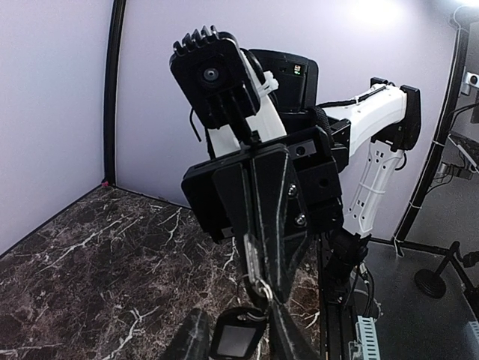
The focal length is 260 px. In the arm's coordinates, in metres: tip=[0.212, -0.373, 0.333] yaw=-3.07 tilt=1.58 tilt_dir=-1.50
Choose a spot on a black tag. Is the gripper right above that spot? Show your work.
Black tag: at (238, 339)
Spot straight below the gripper: (239, 318)
Gap right in the image ~ 0.001 m
Gap up in the image ~ -0.004 m
Image right, in the arm's axes = (cos(yaw), sin(yaw)) = (cos(-3.07), sin(-3.07)) = (-0.997, -0.072)
Image up, in the arm's axes = (-sin(yaw), cos(yaw)) = (0.072, -0.997)
Move = gap right * image right + gap up * image up = 0.001 * (-0.997, -0.072) + (-0.004) * (0.072, -0.997) = (-0.001, 0.004) m
Goal = tip + move = (0.212, -0.373) + (-0.001, 0.004) = (0.211, -0.369) m
Distance to move = sqrt((-0.001)**2 + 0.004**2) = 0.004 m
Lined up (within 0.02 m)? 0.004 < 0.02, so yes
